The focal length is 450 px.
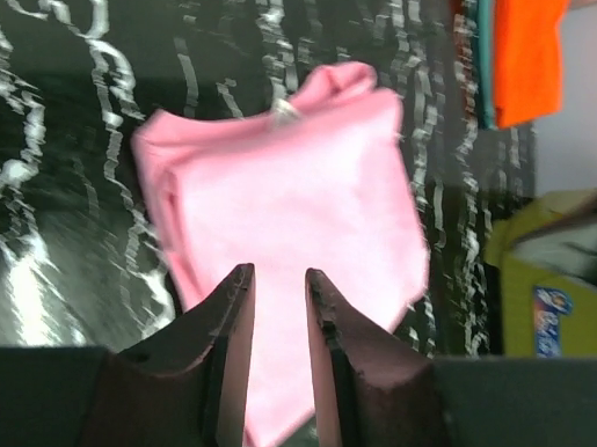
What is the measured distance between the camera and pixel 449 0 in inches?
20.18

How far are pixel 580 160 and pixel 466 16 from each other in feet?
1.281

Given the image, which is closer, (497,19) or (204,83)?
(204,83)

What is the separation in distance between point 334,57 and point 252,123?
0.114 meters

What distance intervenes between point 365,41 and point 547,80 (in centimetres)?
39.6

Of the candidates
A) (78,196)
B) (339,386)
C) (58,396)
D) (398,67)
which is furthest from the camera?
(398,67)

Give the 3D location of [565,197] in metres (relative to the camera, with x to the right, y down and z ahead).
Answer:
(0.378, -0.037, 0.645)

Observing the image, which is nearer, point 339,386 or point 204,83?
point 339,386

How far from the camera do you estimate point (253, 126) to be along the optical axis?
0.307m

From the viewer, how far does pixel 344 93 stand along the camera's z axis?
364mm

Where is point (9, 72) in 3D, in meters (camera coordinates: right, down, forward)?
(-0.136, -0.071, 0.206)

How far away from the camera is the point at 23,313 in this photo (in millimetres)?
217

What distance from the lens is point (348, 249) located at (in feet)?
1.175

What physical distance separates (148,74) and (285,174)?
106 millimetres

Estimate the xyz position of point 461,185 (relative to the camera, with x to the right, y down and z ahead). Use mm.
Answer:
(202, -47, 564)

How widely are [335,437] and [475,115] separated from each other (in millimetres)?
584

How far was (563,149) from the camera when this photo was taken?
31.23 inches

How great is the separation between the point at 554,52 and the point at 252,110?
1.927ft

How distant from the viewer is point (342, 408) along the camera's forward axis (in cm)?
6.3

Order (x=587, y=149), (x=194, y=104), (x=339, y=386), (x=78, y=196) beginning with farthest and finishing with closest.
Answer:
(x=587, y=149) > (x=194, y=104) > (x=78, y=196) > (x=339, y=386)

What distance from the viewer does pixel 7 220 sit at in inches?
8.25

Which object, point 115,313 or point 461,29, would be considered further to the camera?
point 461,29

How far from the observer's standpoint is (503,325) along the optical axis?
0.629 meters
